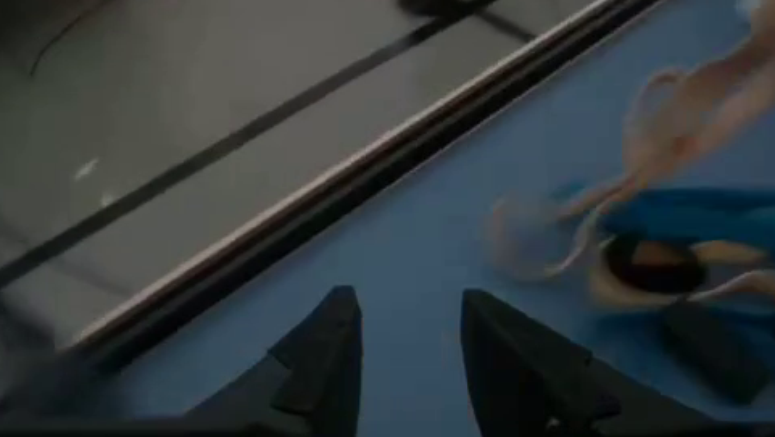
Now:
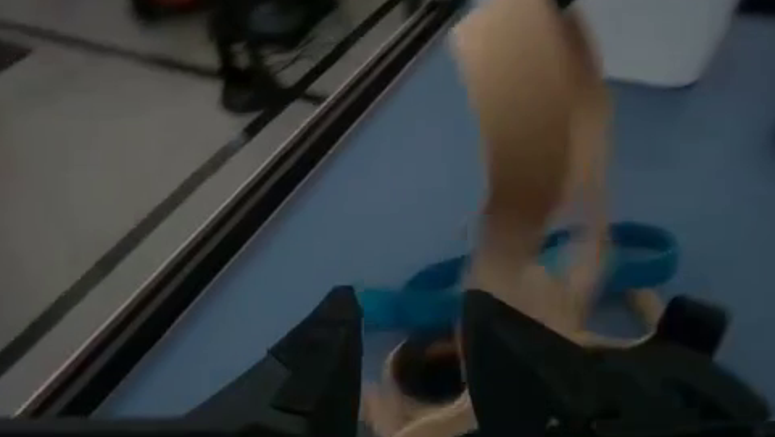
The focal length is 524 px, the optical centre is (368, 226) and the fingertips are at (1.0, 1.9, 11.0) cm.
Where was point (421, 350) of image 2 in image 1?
[630, 249]
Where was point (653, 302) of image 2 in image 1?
out of view
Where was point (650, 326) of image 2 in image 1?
out of view
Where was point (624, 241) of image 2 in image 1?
out of view
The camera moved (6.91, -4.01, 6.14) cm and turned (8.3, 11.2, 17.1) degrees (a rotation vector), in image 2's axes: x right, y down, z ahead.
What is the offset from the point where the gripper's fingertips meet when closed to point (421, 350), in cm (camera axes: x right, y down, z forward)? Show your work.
In image 1: (630, 249)
Lens distortion: small
With the camera's turn undone = (630, 249) rotated by (-8.3, -11.2, -17.1) degrees = (521, 262)
Disparity in x = 521 − 421 = 100 px
Pixels from centre = 521 − 368 = 153 px
Depth = (focal length × move right − pixels from centre × move ahead) / disparity = (524 × 6.91 − 153 × 6.14) / 100 = (3620.84 − 939.42) / 100 = 2681.42 / 100 = 26.8 cm
Right of the camera = (x − centre x) × depth / focal length = (421 − 368) × 26.8 / 524 = 2.7 cm
Down from the camera = (y − centre y) × depth / focal length = (350 − 226) × 26.8 / 524 = 6.3 cm
From the fingertips = (right, down, depth) − fingertips = (2.7, 6.3, 26.8) − (1.0, 1.9, 11.0) = (1.7, 4.4, 15.8) cm
Would closing now pinch that exact spot? no
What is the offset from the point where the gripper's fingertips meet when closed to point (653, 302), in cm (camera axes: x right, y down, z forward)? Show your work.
In image 1: out of view, so can't triangulate
Depth ≈ 27.3 cm
Right of the camera ≈ 15.0 cm
Down from the camera ≈ 4.0 cm
From the fingertips = (right, down, depth) − fingertips = (15.0, 4.0, 27.3) − (1.0, 1.9, 11.0) = (14.0, 2.1, 16.3) cm
Would closing now pinch that exact spot? no
